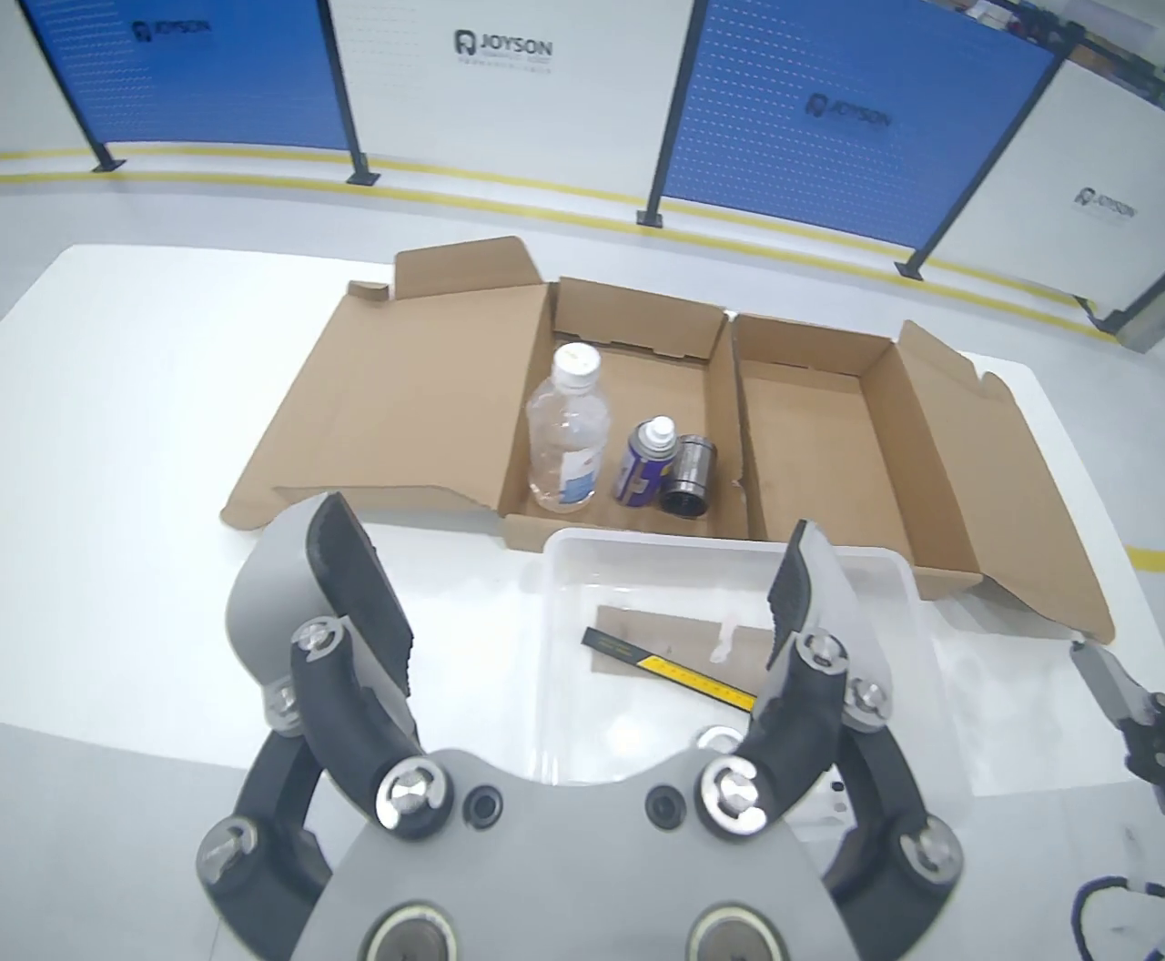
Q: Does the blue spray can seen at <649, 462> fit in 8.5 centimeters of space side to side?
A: yes
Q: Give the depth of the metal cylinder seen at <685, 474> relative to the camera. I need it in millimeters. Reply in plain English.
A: The metal cylinder seen at <685, 474> appears at a camera distance of 422 millimeters.
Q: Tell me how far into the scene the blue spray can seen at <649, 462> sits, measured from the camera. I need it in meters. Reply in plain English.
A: From the lens, the blue spray can seen at <649, 462> is about 0.380 meters away.
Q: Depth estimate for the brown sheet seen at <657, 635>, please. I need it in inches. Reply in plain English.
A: Relative to the camera, the brown sheet seen at <657, 635> sits at a depth of 15.5 inches.
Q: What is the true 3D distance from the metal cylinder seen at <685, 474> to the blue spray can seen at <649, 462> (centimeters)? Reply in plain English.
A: From the metal cylinder seen at <685, 474> to the blue spray can seen at <649, 462> it is 6.1 centimeters.
